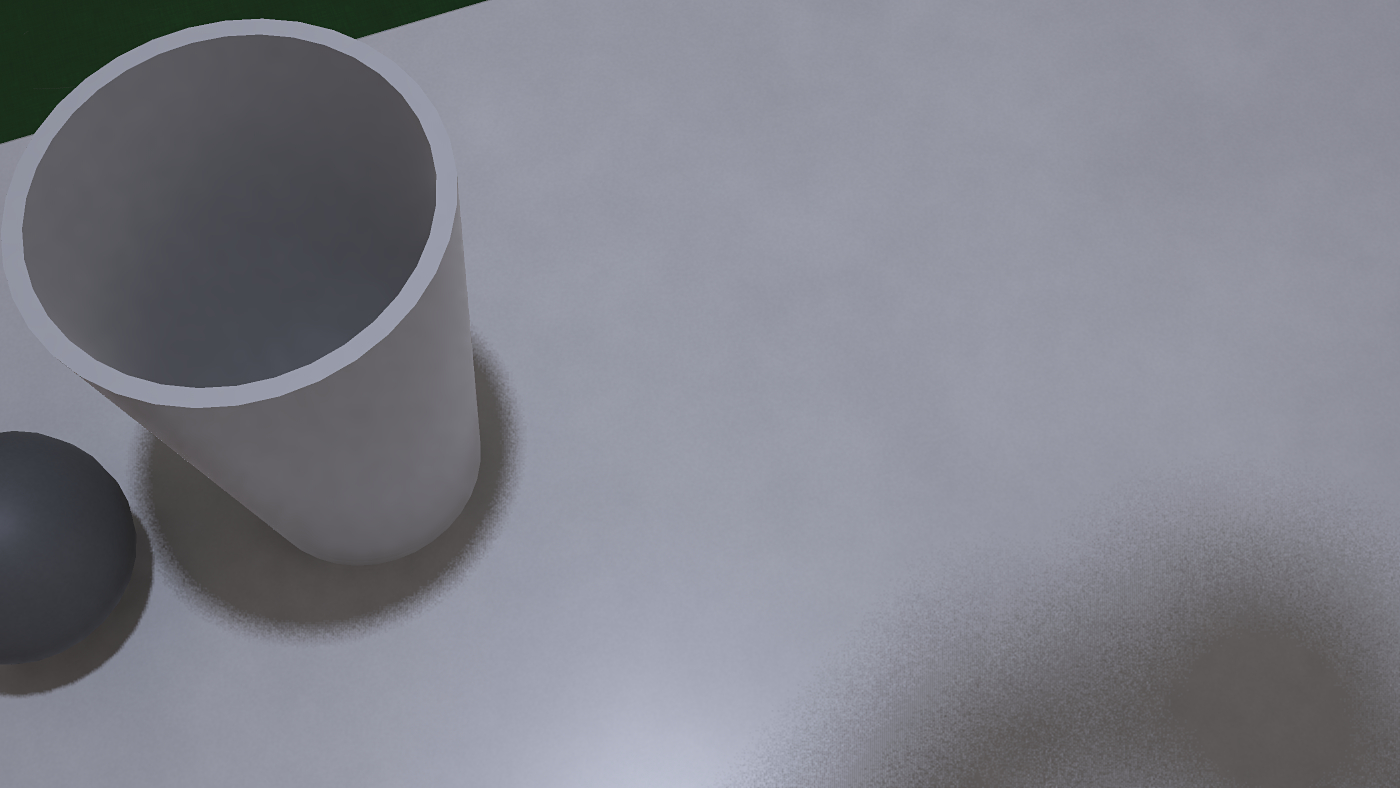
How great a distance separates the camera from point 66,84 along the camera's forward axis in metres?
1.431

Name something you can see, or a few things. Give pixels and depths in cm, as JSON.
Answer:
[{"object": "cup", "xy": [263, 269], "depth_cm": 27.8}]

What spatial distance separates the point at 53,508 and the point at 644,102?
0.156 meters

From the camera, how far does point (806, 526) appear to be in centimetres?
30.2

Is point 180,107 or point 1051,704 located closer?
point 180,107

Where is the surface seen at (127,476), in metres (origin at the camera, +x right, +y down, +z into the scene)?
(-0.117, 0.017, 0.307)

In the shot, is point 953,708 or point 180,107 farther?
point 953,708

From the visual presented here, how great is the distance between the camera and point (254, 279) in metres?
0.278

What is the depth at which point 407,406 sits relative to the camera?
23.5 centimetres

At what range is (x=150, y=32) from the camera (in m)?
1.456

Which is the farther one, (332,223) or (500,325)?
(500,325)

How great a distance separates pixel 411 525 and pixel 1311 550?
177 millimetres

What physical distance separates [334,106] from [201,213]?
35mm

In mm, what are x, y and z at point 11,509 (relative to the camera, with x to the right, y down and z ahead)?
(-119, 20, 260)

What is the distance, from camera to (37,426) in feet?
1.022

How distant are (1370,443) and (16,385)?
0.281 metres

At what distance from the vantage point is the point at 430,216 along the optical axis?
0.810 ft

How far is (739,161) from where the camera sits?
0.338m
